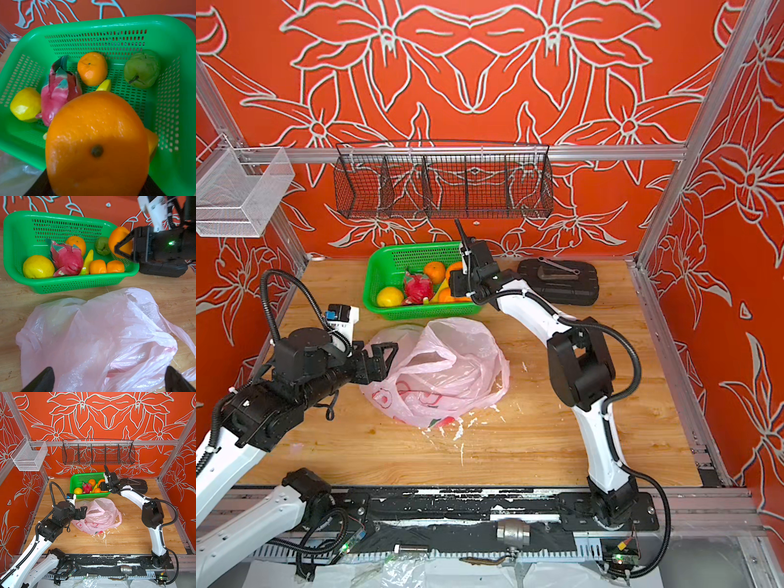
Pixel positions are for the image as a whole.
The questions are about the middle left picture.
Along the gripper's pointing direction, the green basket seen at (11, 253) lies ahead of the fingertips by 25.4 centimetres.
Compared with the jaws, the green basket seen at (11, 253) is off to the left.
